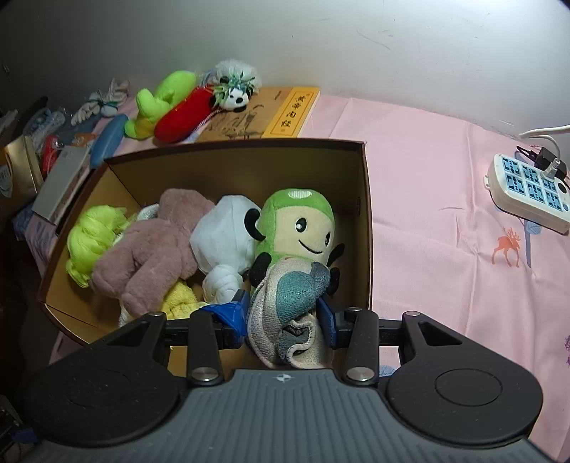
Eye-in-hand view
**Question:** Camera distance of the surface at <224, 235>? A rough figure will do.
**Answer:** 25 centimeters

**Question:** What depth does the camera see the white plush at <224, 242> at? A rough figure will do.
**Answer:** 25 centimeters

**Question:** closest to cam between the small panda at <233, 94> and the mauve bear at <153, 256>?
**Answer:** the mauve bear

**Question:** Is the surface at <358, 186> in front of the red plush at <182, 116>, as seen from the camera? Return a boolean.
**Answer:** true

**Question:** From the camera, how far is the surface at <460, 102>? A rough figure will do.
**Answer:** 37 centimeters

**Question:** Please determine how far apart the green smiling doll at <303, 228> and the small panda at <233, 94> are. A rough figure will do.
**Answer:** 34 centimeters

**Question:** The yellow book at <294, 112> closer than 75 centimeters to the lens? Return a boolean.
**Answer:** true

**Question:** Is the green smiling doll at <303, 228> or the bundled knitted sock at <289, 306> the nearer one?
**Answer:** the bundled knitted sock

